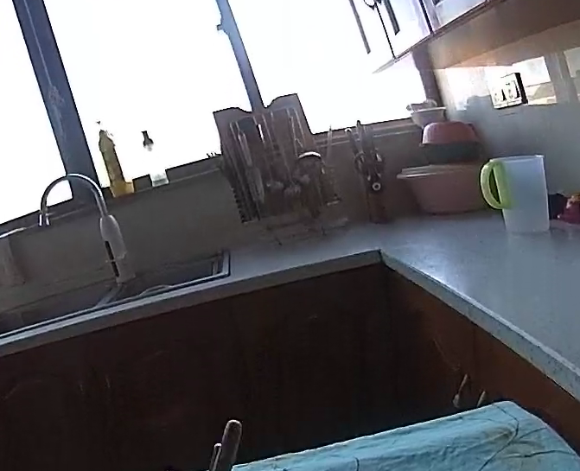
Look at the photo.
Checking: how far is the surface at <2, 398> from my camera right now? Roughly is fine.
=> about 44 inches
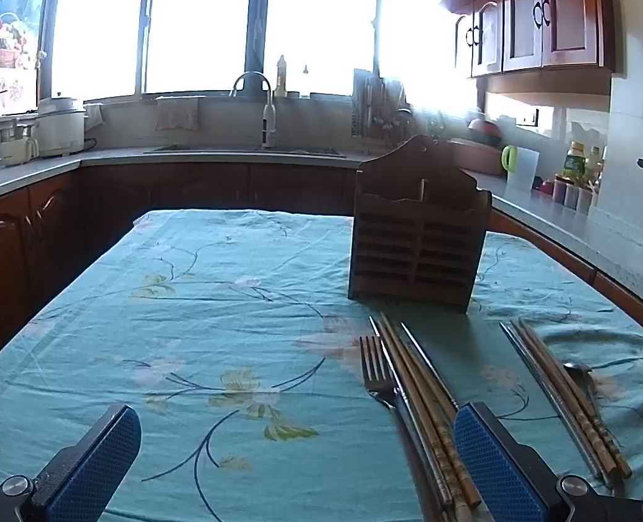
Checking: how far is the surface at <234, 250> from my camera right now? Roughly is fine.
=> about 21 inches
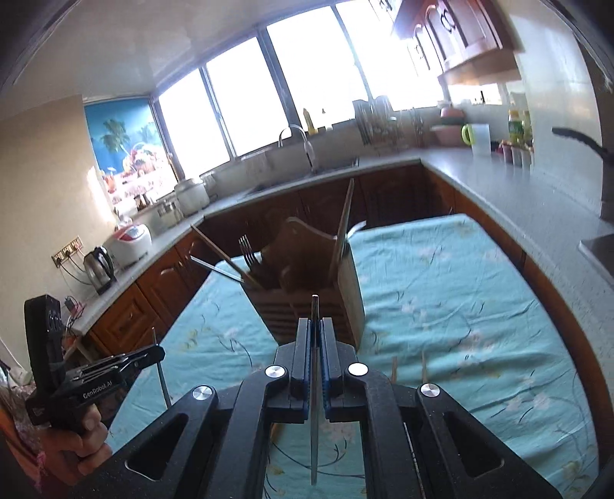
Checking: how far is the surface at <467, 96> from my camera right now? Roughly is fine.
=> about 41 inches
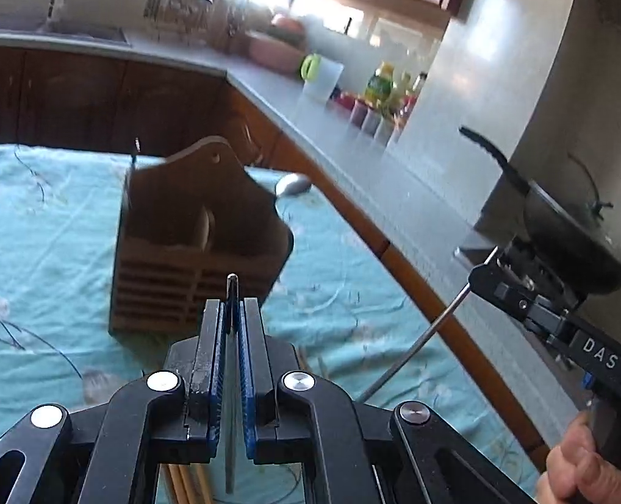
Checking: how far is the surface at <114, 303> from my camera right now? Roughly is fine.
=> about 12 inches
